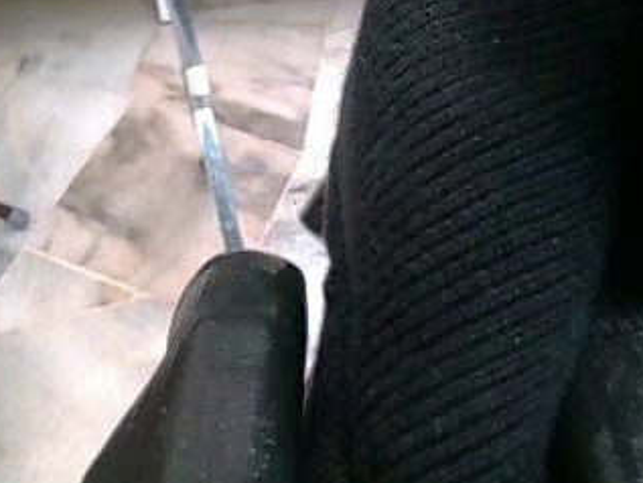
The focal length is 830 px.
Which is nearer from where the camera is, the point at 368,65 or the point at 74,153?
the point at 368,65

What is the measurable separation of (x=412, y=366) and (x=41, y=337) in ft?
3.20

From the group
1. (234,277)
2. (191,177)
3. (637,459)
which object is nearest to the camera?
(637,459)

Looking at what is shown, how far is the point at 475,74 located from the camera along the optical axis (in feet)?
0.21

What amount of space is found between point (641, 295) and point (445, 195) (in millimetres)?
20

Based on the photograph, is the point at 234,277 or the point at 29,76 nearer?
the point at 234,277

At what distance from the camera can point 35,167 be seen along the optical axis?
3.848ft

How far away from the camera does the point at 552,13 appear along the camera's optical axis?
0.208 ft

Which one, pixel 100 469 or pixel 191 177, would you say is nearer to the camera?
pixel 100 469

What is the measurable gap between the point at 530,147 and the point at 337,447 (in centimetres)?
2.8

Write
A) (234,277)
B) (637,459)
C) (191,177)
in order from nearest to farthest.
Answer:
(637,459), (234,277), (191,177)

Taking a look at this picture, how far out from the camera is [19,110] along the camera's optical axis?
4.136 ft

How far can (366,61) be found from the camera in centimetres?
6.9

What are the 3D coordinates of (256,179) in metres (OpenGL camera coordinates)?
(-0.091, 0.086, -1.145)

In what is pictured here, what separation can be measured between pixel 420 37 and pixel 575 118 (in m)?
0.01

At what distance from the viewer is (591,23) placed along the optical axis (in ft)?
0.21

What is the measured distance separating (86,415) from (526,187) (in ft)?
2.96

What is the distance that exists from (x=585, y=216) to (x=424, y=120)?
0.01 meters

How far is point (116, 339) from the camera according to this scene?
0.97 meters

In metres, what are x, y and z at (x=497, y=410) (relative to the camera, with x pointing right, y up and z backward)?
(0.013, -0.012, -0.060)

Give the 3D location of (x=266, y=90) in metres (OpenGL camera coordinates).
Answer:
(-0.087, 0.235, -1.281)

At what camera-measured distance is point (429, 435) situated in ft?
0.20

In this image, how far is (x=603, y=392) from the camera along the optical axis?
0.210 feet
